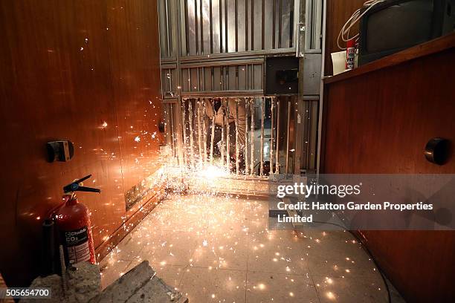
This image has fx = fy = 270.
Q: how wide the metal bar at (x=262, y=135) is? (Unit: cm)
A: 2.1 cm
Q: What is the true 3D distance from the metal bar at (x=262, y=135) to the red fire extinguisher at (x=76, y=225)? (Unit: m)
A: 1.696 m
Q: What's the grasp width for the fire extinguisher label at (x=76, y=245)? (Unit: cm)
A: 11.5 cm
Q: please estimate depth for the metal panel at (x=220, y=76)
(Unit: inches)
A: 98.9 in
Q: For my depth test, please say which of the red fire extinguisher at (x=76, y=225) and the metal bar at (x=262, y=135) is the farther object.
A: the metal bar
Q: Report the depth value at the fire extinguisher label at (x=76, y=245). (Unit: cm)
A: 133.0 cm
